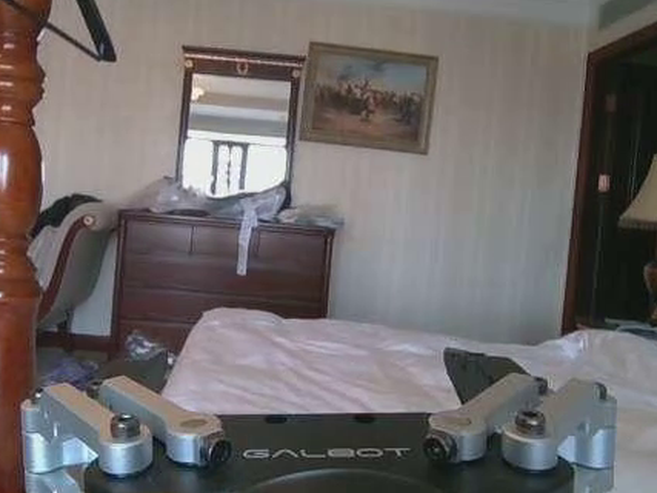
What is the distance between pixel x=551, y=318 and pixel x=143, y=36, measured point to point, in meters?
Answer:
Around 3.122 meters.
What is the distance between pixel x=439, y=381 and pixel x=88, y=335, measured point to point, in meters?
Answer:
Around 2.888 meters.
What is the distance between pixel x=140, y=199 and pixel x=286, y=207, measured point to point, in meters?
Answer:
Around 0.869 meters.
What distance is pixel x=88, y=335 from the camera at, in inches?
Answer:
Around 143.4 inches.
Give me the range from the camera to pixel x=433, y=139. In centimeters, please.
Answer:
Around 387.0 centimeters.
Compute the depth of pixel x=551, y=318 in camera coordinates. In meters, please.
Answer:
Around 4.023 meters.
